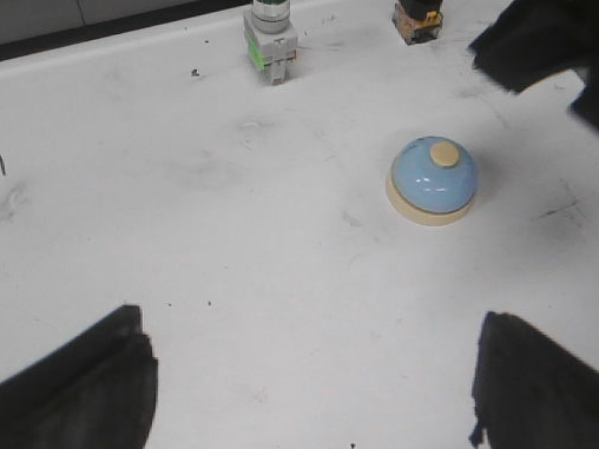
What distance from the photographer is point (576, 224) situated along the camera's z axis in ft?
1.351

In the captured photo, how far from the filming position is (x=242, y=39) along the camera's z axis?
482mm

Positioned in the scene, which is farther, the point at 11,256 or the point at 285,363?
the point at 11,256

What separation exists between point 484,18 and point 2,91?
0.401 m

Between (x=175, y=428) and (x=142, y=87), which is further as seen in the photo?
(x=142, y=87)

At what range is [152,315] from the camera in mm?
362

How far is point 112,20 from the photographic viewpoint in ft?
1.573

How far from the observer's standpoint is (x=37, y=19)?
17.67 inches

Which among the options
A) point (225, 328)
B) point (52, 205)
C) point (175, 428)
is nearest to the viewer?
point (175, 428)

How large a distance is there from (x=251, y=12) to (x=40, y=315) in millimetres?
245

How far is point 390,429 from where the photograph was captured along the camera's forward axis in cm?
33.4

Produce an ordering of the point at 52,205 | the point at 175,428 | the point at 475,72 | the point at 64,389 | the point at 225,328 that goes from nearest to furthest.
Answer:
the point at 64,389, the point at 175,428, the point at 225,328, the point at 52,205, the point at 475,72

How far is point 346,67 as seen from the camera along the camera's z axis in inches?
18.65

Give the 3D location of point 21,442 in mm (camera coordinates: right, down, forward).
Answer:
(-34, 26, 72)

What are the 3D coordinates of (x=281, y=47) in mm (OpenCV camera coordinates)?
(-13, -130, 424)

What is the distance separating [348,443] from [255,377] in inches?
2.57

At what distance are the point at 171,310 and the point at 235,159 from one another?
0.121 meters

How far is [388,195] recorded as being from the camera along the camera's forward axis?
1.354 feet

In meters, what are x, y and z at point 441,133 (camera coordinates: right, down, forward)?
(0.111, -0.071, 0.446)

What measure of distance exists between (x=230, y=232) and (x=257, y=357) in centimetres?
8.8

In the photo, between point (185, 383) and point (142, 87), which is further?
point (142, 87)

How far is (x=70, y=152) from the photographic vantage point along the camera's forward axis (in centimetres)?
41.8

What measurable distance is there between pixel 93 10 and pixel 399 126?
256 millimetres
